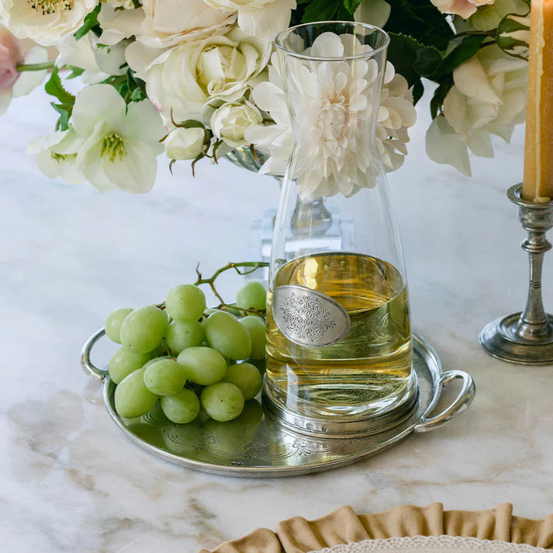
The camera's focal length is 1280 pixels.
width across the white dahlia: 4.4 inches
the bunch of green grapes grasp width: 4.4 inches
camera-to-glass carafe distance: 34.0 inches
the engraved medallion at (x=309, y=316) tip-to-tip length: 2.1 inches
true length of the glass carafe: 10.5 inches
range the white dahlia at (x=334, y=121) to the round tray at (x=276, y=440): 8.8 inches
